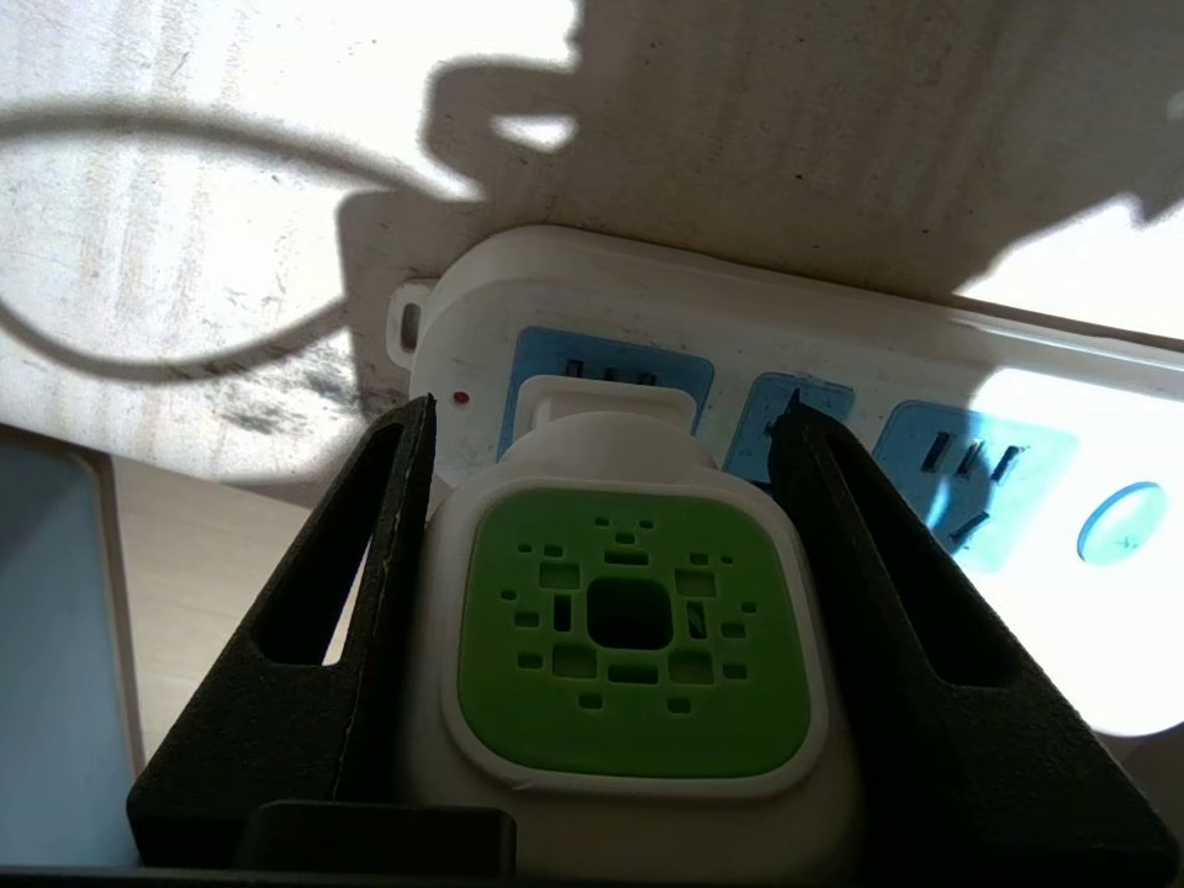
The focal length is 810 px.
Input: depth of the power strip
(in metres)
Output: about 0.145 meters
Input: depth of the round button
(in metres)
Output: about 0.159 meters
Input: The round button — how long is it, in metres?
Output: about 0.020 meters
